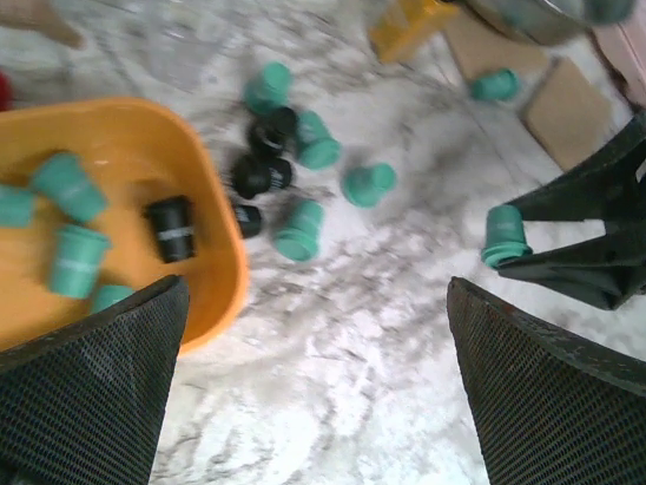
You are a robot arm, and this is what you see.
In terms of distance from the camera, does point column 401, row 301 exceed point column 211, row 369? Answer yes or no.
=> Yes.
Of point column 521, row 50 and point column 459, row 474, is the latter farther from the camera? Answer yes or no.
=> No.
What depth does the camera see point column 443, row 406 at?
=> 404 mm.
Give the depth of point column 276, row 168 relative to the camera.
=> Roughly 358 mm from the viewpoint.
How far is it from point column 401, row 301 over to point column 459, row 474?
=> Around 153 mm.
